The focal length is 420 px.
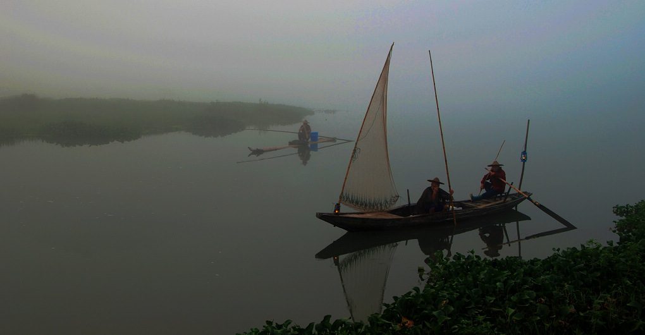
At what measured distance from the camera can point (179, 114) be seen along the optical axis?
3916cm

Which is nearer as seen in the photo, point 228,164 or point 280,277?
point 280,277

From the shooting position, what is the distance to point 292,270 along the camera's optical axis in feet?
27.0

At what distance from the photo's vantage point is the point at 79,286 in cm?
743

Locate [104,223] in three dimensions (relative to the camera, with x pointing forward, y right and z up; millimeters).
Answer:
(10891, -5709, -1467)

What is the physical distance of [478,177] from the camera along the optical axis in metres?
16.8

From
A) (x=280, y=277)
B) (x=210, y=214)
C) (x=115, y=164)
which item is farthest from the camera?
(x=115, y=164)

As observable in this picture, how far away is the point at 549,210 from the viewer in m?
11.7

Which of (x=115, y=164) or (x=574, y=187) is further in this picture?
(x=115, y=164)

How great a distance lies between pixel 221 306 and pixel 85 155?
1765cm

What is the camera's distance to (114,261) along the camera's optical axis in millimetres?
8570

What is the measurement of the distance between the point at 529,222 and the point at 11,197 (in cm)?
1561

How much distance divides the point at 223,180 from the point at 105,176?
15.2 feet

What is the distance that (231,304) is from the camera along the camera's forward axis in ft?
22.7

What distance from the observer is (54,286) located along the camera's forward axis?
293 inches

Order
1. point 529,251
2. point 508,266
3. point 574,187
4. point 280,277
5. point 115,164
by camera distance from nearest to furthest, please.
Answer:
point 508,266
point 280,277
point 529,251
point 574,187
point 115,164

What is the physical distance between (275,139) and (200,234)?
2225 cm

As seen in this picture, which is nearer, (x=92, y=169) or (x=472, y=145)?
(x=92, y=169)

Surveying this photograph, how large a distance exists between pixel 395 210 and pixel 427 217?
957 millimetres

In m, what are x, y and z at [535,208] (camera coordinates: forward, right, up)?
(12.81, 6.58, -1.28)

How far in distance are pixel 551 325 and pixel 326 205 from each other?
8669 mm

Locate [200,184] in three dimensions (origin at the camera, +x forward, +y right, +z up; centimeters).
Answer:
(1548, -453, -62)

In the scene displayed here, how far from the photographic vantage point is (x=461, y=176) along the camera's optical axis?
55.8ft
